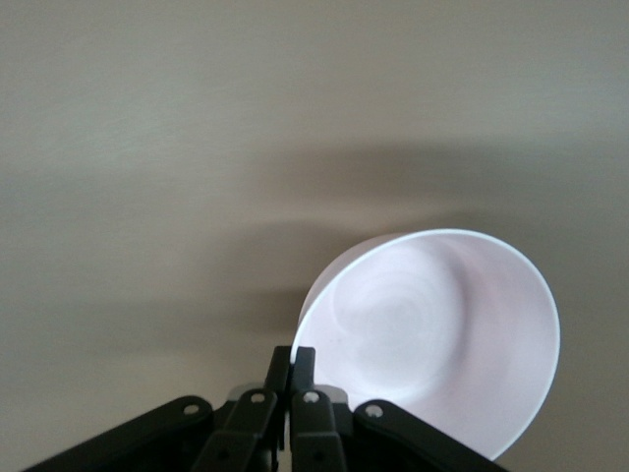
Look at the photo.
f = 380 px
Estimate depth: the spot at [331, 331]. (in m)
Approx. 0.204 meters
Estimate depth: the spot at [335, 101]. (in m)
Approx. 0.215 meters
Estimate depth: the spot at [595, 426]. (in m)
Approx. 0.267 meters
Estimate depth: the spot at [249, 23]. (in m)
Approx. 0.205 meters
Estimate depth: the spot at [157, 109]. (in m)
Approx. 0.212 meters
